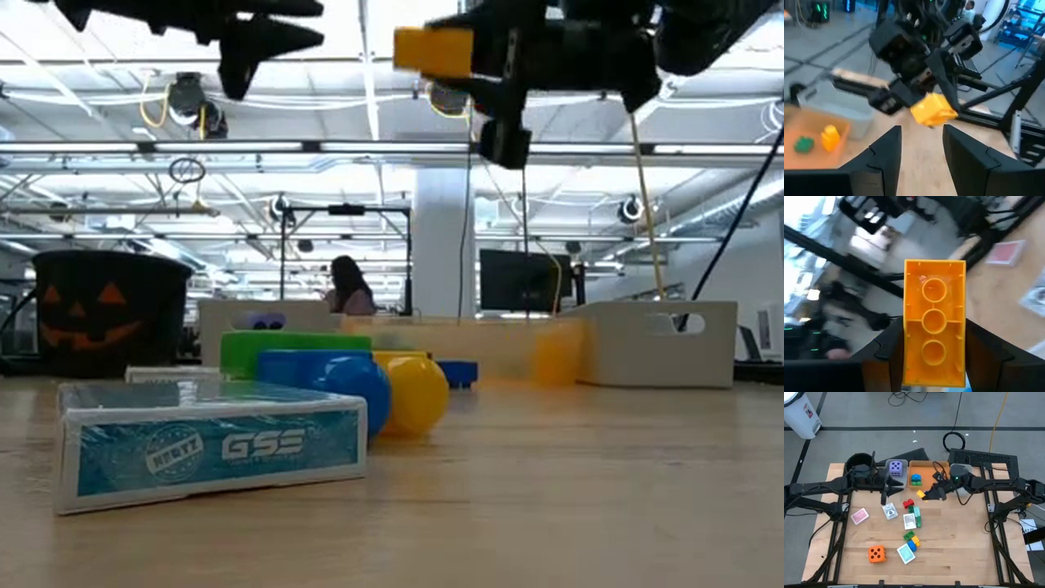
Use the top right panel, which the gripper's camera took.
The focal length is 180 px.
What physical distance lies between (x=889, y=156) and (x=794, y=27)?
15.193ft

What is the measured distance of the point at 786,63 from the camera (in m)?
2.349

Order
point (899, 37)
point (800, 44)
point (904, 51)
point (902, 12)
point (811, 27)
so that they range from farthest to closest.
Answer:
point (811, 27), point (800, 44), point (902, 12), point (904, 51), point (899, 37)

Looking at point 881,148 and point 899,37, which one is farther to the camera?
point 899,37

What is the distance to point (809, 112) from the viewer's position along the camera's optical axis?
17.27 inches

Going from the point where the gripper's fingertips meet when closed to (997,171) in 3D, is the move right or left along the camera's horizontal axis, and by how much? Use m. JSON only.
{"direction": "right", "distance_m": 0.022}

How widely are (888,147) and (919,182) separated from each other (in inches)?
15.54

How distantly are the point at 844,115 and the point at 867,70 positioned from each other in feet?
8.037

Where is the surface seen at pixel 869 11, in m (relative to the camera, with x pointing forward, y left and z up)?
(5.415, 1.420, 2.684)

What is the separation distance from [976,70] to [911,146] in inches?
24.74

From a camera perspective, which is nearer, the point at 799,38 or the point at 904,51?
the point at 904,51

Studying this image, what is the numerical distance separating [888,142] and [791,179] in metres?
0.047

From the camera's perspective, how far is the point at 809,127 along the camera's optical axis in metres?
0.456

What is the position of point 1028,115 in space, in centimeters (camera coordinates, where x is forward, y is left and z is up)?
(281.8, -177.8, -27.6)

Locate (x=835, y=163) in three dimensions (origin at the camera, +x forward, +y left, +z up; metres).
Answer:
(0.392, 0.182, -0.150)

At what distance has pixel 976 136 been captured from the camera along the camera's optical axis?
0.642 m

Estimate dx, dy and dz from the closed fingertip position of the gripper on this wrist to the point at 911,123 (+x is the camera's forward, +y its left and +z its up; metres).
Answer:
(0.498, 0.014, -0.067)

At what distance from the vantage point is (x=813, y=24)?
4052 millimetres

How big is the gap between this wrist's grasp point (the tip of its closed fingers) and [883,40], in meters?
0.151

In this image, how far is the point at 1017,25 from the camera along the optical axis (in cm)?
445.7

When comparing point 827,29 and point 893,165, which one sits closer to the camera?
point 893,165

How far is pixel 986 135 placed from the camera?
659 mm

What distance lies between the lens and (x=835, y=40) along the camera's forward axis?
3569 millimetres

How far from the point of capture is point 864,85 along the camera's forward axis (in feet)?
2.292

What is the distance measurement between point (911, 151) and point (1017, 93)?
0.434m

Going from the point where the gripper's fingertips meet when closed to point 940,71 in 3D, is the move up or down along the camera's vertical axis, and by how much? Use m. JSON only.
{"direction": "up", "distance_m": 0.053}

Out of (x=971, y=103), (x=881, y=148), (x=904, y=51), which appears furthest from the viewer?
(x=971, y=103)
